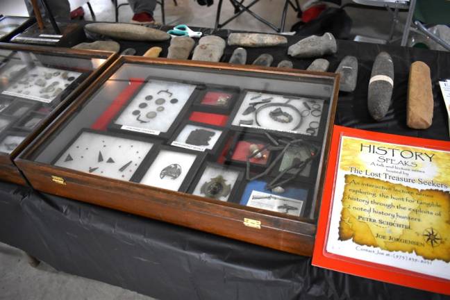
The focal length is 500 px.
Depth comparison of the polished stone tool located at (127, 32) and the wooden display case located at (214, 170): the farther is the polished stone tool.
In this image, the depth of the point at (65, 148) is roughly 4.4 feet.
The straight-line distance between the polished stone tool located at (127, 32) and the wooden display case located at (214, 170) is 2.9 feet.
